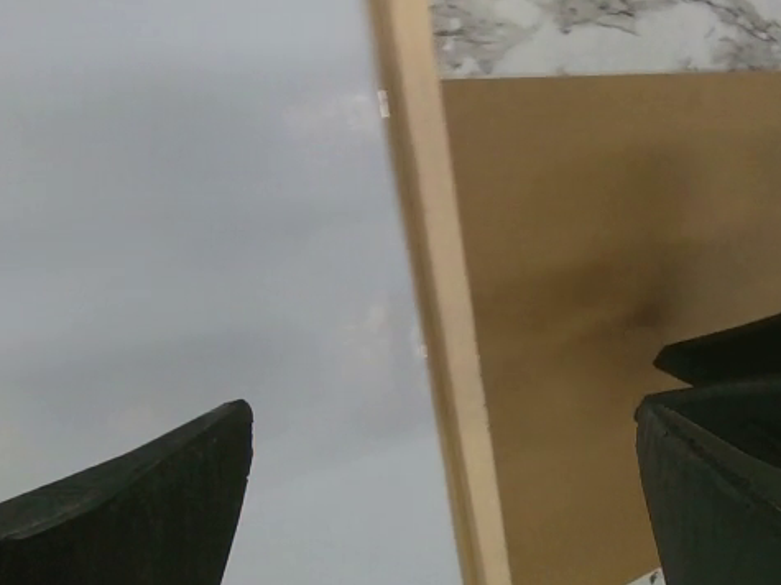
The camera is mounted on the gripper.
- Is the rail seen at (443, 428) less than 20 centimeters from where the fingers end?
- yes
